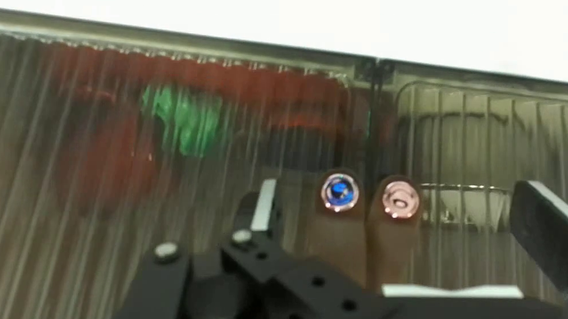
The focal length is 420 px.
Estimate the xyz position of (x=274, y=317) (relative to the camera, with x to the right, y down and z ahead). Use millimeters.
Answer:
(-2, 36, 98)

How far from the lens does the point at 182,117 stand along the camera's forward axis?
0.326 metres

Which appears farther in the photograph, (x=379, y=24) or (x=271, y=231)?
(x=379, y=24)

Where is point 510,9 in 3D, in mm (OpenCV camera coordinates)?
(113, -75, 200)

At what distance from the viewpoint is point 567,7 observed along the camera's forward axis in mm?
200

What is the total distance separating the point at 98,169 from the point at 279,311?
0.269 metres

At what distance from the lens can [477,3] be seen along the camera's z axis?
20.2 cm

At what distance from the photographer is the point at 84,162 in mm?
321

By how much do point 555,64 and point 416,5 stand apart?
74 mm

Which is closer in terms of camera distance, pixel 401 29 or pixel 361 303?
pixel 361 303

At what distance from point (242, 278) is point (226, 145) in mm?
223

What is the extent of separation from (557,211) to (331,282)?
0.279 ft

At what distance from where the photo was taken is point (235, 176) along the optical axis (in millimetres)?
325

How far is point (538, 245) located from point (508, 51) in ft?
0.342

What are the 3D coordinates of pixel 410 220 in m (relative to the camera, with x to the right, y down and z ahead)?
(0.052, 0.025, 0.169)

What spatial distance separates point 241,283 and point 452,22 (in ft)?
0.540

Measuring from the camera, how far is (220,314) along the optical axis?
11.6cm

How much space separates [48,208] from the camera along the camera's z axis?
0.319m

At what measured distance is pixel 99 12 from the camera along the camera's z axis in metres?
0.207

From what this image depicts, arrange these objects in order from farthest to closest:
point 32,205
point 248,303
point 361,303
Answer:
1. point 32,205
2. point 248,303
3. point 361,303

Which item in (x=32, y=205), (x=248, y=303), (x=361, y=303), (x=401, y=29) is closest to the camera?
(x=361, y=303)

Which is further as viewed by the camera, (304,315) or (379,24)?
(379,24)

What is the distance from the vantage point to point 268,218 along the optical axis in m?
0.128
